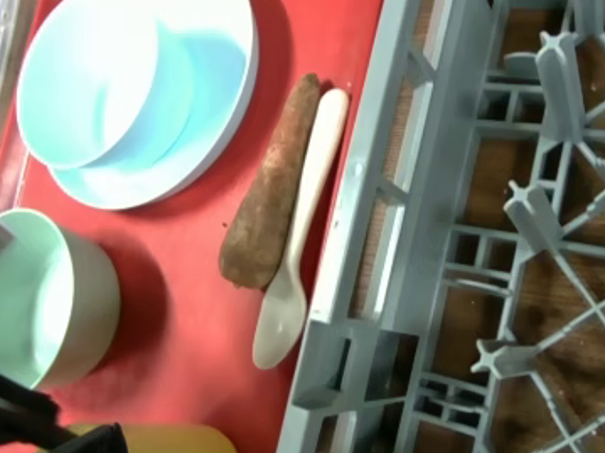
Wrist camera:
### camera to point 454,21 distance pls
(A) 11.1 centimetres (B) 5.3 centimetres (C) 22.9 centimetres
(C)

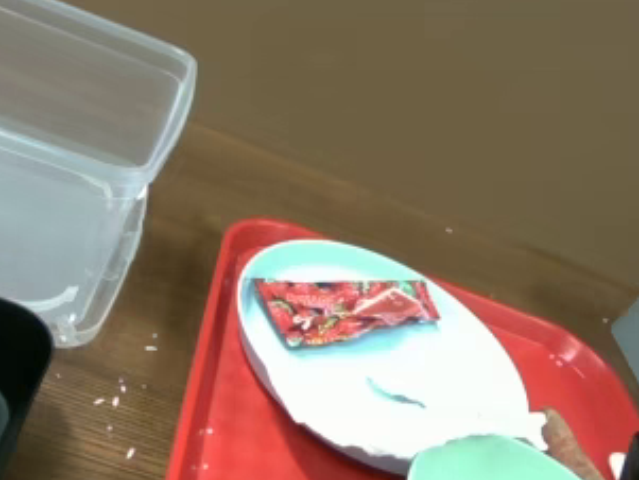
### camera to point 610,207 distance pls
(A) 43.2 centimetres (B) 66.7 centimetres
(B)

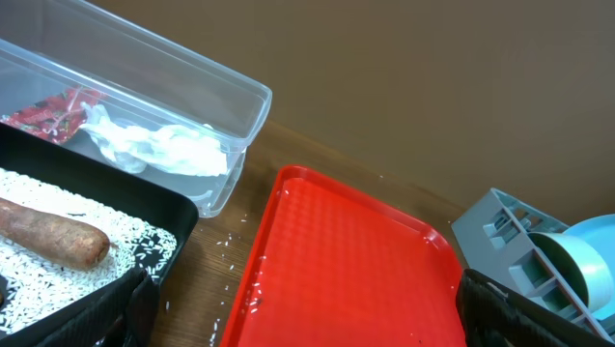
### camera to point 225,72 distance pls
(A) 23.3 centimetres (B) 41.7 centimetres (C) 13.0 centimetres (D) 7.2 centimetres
(B)

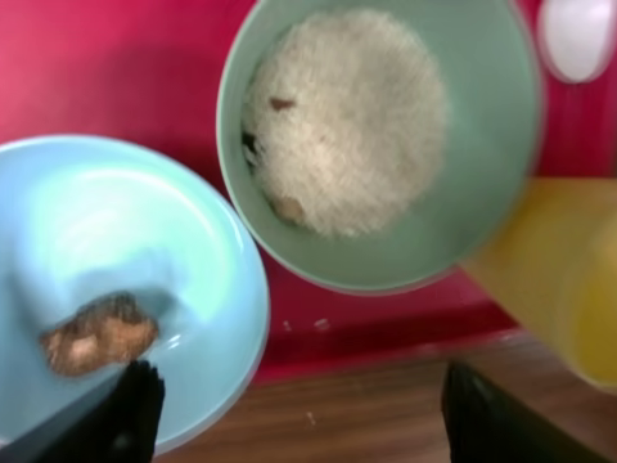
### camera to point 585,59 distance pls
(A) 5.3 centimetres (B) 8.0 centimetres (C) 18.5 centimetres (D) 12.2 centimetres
(C)

